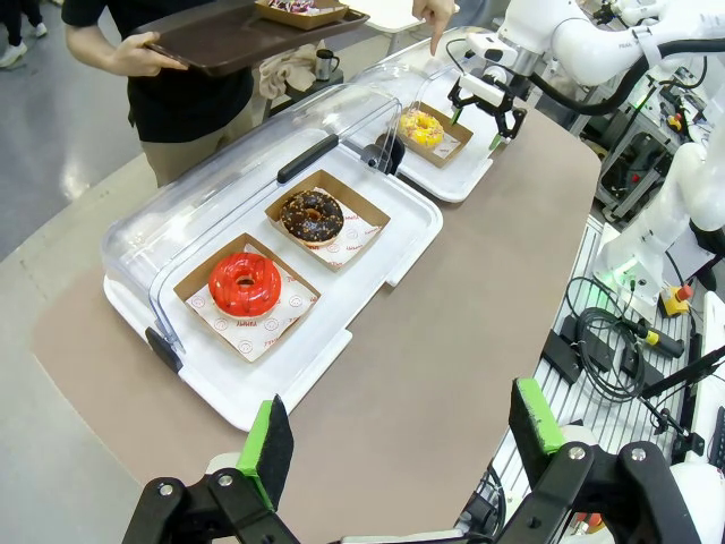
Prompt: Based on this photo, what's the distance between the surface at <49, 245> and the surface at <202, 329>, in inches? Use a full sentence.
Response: A string stretched from the surface at <49, 245> to the surface at <202, 329> would measure 57.8 in.

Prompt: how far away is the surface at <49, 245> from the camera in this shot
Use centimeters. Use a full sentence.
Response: The surface at <49, 245> is at a depth of 138.9 cm.

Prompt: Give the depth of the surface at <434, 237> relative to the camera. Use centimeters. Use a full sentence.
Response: The range from the camera to the surface at <434, 237> is 62.9 cm.

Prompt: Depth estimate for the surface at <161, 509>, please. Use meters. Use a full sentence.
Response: The surface at <161, 509> sits 0.078 m from the camera.

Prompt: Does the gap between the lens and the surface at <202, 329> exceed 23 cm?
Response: yes

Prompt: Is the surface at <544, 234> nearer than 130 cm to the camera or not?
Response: yes

